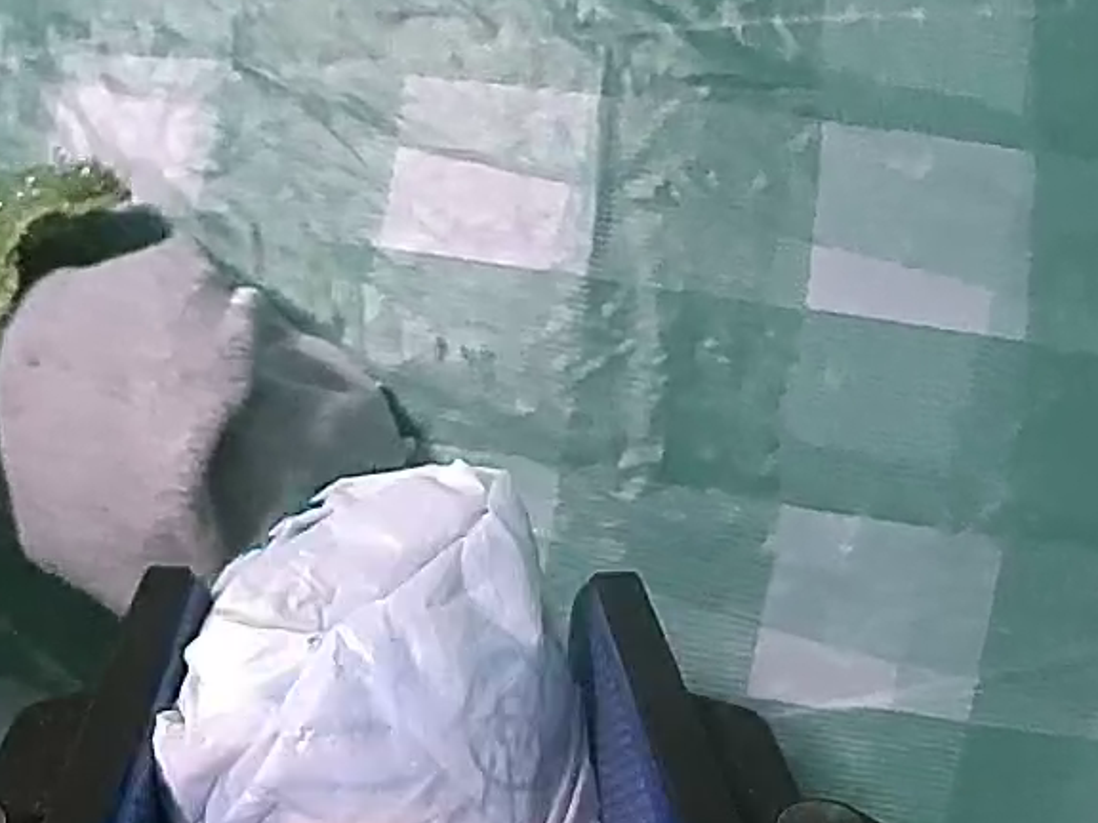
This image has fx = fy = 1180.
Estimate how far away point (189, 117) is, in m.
0.21
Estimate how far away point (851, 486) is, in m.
0.17
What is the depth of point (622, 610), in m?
0.11
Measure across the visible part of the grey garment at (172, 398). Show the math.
Real size ≈ 4.9 cm
Endpoints: (8, 493), (294, 329)
Size in pixels = √((294 − 8)² + (493 − 329)²) = 330 px
